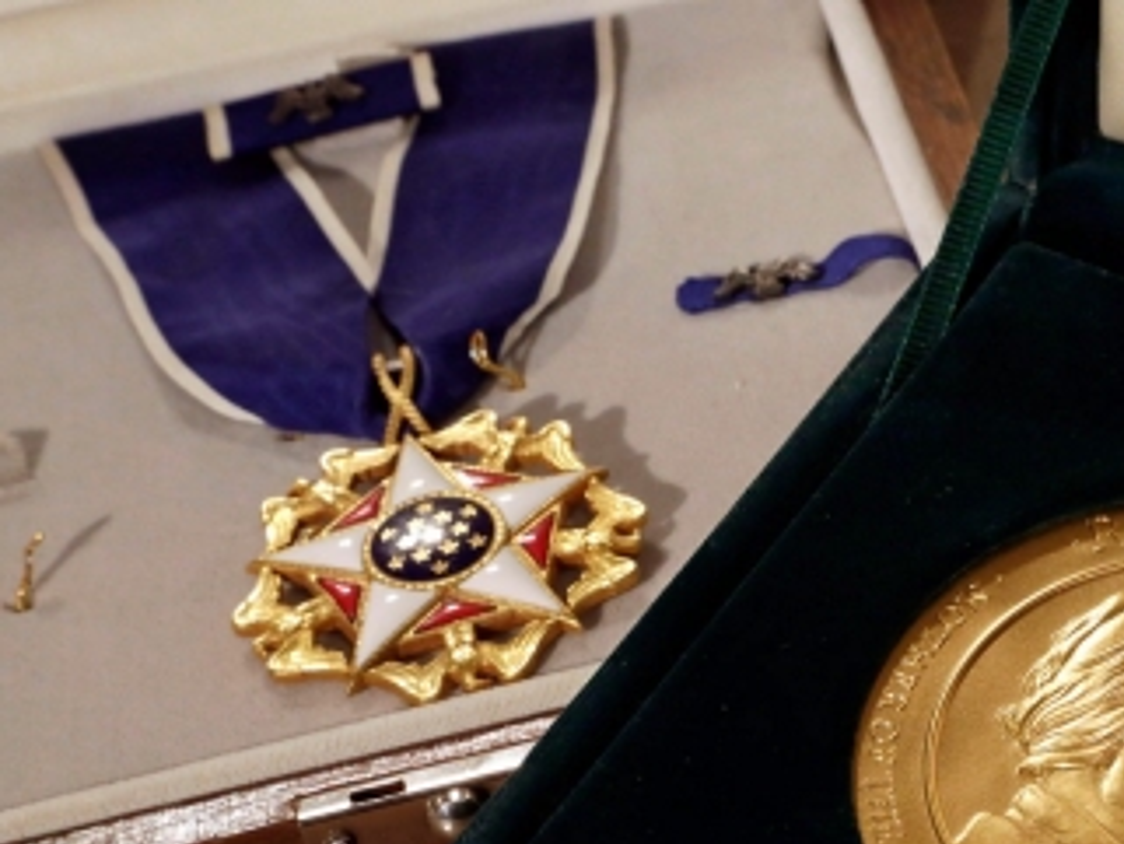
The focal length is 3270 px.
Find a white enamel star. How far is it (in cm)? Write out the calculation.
Position in the image: (421, 600)
Opposite edges: (264, 562), (586, 478)
Apparent size = sqrt((586 - 264)**2 + (562 - 478)**2) = 333 px
Actual size ~ 4.7 cm
Depth = focal length * actual size / apparent size = 3270 * 4.7 / 333 = 46.2 cm
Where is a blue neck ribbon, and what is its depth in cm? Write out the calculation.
Position in the image: (292, 271)
Opposite edges: (131, 306), (593, 159)
Apparent size = sqrt((593 - 131)**2 + (306 - 159)**2) = 485 px
Actual size ~ 7.7 cm
Depth = focal length * actual size / apparent size = 3270 * 7.7 / 485 = 51.9 cm
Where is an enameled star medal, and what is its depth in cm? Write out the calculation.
Position in the image: (439, 558)
Opposite edges: (236, 614), (639, 502)
Apparent size = sqrt((639 - 236)**2 + (614 - 502)**2) = 418 px
Actual size ~ 6.0 cm
Depth = focal length * actual size / apparent size = 3270 * 6.0 / 418 = 46.9 cm
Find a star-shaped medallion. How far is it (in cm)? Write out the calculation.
Position in the image: (435, 555)
Opposite edges: (257, 565), (583, 488)
Apparent size = sqrt((583 - 257)**2 + (565 - 488)**2) = 335 px
Actual size ~ 4.8 cm
Depth = focal length * actual size / apparent size = 3270 * 4.8 / 335 = 46.9 cm
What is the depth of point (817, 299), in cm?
50.3
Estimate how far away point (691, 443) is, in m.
0.484
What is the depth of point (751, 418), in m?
0.487
